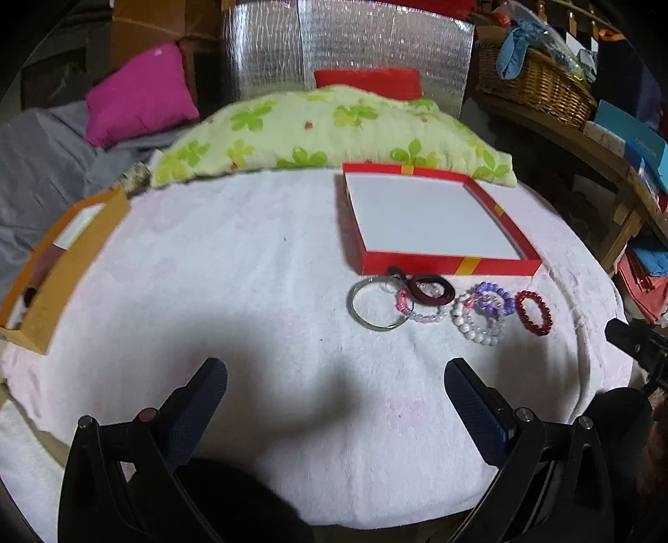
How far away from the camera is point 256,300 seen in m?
0.254

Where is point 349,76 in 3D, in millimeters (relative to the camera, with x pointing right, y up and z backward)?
(59, 803, -737)

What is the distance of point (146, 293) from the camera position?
0.254 meters

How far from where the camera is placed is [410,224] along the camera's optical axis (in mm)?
342

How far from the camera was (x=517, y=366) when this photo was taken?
0.669ft

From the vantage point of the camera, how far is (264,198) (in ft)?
1.309

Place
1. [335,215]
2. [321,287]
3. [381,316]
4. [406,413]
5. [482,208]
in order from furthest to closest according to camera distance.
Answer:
[482,208] > [335,215] > [321,287] > [381,316] > [406,413]

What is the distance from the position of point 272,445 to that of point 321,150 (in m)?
0.490

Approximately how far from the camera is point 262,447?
0.162 m

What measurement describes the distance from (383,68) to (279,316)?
104.1cm

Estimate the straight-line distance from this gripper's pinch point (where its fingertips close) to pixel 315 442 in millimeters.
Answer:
92

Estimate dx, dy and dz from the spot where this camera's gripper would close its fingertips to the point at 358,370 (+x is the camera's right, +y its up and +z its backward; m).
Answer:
(0.021, -0.036, -0.079)

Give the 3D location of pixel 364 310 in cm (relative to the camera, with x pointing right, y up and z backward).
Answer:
(3.0, -2.4, -25.0)

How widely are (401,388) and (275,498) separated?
13.5cm

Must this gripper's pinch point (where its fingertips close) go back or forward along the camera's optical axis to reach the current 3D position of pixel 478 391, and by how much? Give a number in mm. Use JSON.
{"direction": "back", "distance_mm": 54}

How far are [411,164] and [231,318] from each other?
0.468 metres

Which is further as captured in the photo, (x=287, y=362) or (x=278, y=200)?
(x=278, y=200)

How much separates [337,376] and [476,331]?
0.148 meters

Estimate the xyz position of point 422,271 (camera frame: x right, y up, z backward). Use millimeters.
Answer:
(99, 17, -276)

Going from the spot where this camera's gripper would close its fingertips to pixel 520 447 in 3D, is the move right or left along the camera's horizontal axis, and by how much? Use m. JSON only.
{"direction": "right", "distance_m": 0.052}

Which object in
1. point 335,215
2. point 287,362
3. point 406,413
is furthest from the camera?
point 335,215

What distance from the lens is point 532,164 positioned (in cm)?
77.9

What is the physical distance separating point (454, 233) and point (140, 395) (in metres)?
0.430

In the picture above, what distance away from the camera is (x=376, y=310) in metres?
0.251

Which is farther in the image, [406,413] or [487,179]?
[487,179]

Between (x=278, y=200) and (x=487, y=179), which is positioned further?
(x=487, y=179)

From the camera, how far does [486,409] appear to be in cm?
6.7
